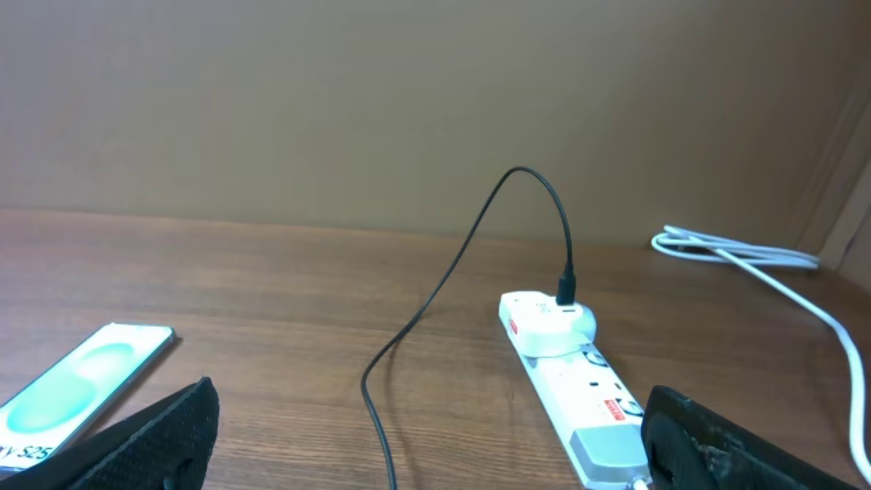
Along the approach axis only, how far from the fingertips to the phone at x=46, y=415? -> 14.9 cm
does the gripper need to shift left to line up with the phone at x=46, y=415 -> yes
